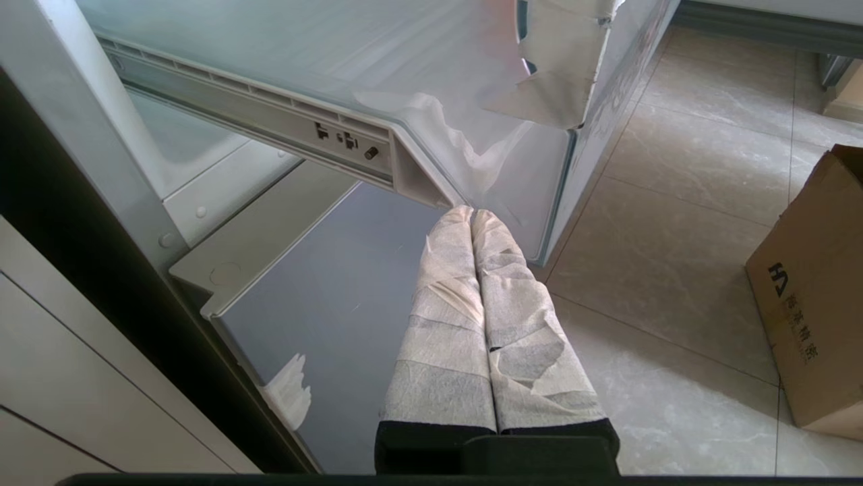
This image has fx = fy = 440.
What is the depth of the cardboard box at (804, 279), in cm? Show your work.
True size ≈ 57.7 cm
Edge pixels: (804, 185), (804, 428)
Size in the image = 428 - 185 = 243 px
Distance from the camera = focal length × true size / size in the image = 440 × 57.7 / 243 = 104.5 cm
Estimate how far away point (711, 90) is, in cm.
186.2
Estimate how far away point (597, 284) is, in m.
1.275
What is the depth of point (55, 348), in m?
0.273
